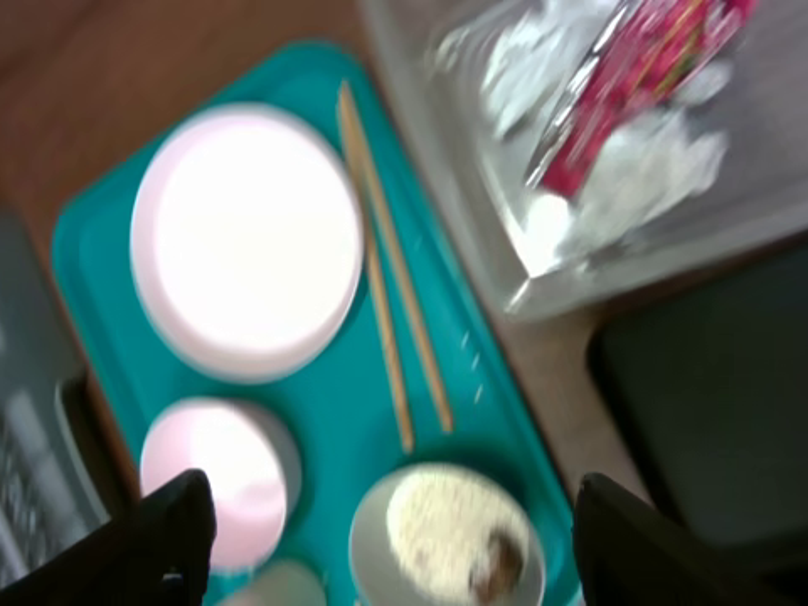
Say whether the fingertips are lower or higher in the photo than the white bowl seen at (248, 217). In the photo, the fingertips appear lower than the white bowl seen at (248, 217).
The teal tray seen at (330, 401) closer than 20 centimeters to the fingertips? no
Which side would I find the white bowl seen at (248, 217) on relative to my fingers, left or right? That's left.
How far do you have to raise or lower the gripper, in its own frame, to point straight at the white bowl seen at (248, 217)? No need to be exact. Move the gripper 4 centimeters down.
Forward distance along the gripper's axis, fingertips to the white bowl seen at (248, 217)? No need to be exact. 31 centimeters ahead.
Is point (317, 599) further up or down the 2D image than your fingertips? In the 2D image, point (317, 599) appears further down.
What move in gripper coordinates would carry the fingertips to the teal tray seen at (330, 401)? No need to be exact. It's 4 centimeters left, 15 centimeters down and 25 centimeters forward in the gripper's frame.
